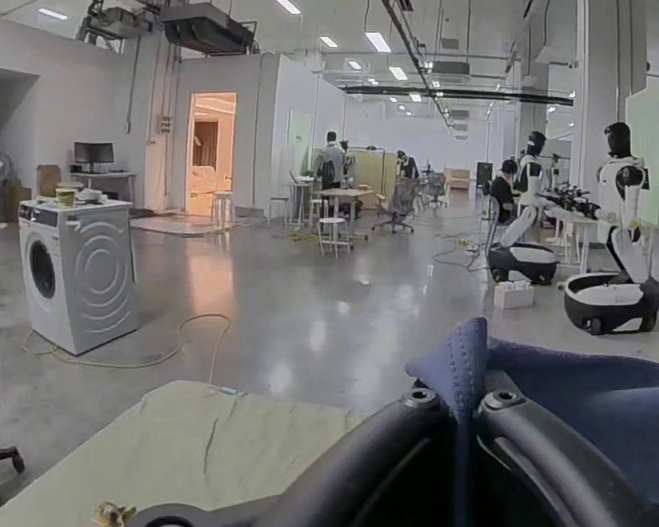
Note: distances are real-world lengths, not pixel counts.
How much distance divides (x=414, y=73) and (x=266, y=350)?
6545 mm

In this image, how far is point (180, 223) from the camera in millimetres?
6793

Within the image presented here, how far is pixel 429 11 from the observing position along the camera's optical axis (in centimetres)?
709.9

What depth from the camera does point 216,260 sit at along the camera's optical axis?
489.4 centimetres

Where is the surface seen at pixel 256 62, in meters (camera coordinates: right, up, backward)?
(-1.504, 3.511, -6.949)

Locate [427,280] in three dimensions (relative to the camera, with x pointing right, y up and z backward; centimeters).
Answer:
(101.4, -18.4, -424.8)

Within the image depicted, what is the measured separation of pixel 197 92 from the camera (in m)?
7.268

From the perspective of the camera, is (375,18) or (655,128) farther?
(375,18)

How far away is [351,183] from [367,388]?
4.820 metres

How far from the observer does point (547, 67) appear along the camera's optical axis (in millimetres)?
6158

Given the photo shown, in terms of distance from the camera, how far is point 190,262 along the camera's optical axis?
189.29 inches

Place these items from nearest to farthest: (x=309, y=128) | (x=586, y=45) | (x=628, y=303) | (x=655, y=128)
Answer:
(x=628, y=303) → (x=655, y=128) → (x=586, y=45) → (x=309, y=128)

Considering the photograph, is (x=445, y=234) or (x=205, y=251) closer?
(x=205, y=251)

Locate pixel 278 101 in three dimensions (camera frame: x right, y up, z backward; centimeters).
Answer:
(-100.5, 276.5, -692.9)

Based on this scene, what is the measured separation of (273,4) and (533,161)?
6.396 m

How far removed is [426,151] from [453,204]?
1.115 m

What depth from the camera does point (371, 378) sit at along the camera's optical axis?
7.746 feet

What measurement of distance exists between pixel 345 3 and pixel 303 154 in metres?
3.035

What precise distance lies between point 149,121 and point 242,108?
175.4cm

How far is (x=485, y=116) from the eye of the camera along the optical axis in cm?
678.4

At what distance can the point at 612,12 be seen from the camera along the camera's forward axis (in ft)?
13.892

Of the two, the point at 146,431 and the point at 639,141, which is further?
the point at 639,141

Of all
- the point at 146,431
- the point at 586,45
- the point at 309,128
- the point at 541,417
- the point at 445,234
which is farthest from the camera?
the point at 309,128
